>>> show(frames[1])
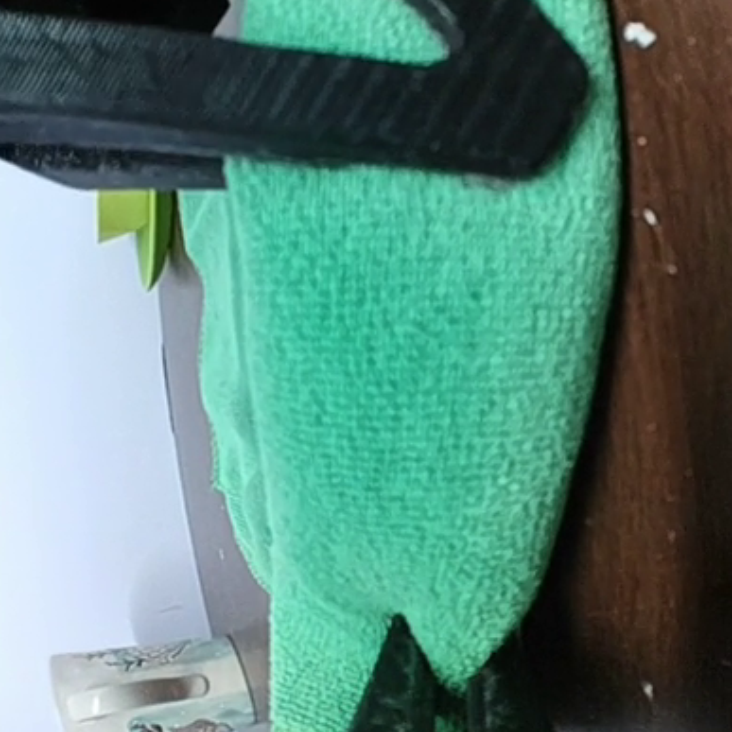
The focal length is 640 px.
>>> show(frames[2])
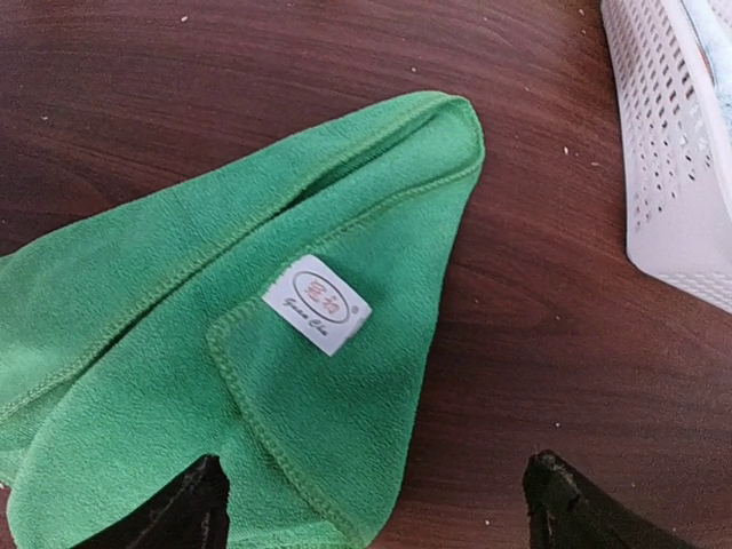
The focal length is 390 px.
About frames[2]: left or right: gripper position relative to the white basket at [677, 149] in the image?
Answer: Left
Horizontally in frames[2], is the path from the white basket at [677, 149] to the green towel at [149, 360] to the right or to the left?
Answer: Left
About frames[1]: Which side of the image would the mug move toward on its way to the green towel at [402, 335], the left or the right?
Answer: Right
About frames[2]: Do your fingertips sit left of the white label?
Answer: No
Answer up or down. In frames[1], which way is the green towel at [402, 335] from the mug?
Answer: Up
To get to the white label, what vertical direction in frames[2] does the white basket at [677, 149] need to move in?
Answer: Down
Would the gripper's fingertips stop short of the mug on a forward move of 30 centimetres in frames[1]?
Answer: No
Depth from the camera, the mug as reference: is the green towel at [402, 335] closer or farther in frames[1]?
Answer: Closer
